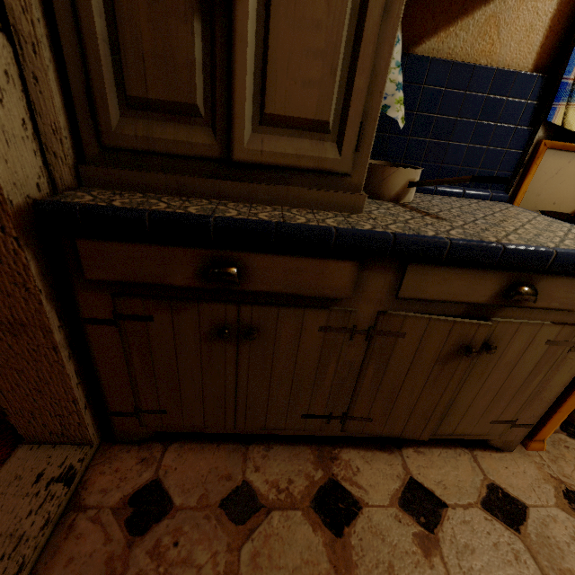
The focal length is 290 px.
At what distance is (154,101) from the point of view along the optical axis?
0.63m

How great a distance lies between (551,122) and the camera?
111 cm

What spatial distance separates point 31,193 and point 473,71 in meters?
1.40

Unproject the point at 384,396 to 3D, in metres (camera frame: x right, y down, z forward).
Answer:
(0.30, 0.34, 0.90)

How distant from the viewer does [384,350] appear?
2.65ft

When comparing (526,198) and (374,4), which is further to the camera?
(526,198)

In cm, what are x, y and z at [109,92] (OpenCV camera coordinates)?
(-38, -42, 62)

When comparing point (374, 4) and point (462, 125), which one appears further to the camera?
point (462, 125)

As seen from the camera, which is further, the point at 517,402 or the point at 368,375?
the point at 517,402

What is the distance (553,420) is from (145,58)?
65.8 inches

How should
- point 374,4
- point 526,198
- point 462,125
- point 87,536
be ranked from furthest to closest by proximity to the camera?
point 526,198
point 462,125
point 87,536
point 374,4

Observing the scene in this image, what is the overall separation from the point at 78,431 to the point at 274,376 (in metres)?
0.64

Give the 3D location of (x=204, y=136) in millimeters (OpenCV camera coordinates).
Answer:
(-193, -352, 668)

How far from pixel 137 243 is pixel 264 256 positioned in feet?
0.88

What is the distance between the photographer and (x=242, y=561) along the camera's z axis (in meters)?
0.75

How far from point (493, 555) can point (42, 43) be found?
1.65m

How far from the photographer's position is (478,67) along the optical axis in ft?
3.35

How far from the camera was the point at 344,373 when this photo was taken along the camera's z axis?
0.86 m

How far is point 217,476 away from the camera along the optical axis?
917mm

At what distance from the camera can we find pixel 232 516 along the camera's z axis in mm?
830

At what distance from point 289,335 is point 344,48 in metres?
0.66

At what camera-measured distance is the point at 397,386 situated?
0.87 metres

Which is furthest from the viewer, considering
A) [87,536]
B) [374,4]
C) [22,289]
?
[87,536]
